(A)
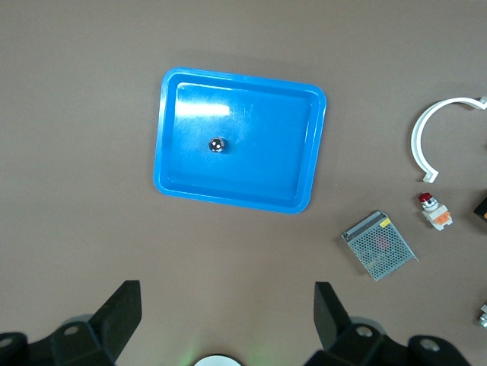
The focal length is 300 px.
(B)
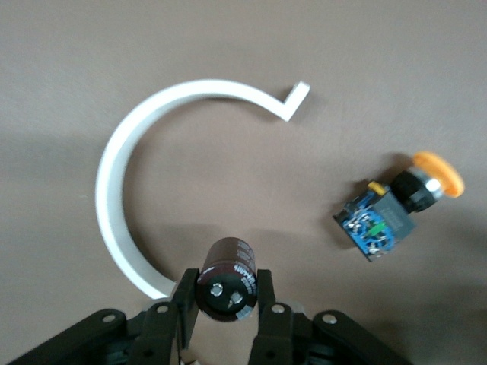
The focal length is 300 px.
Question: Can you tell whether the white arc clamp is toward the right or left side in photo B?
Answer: Left

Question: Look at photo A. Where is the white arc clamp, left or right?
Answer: Right

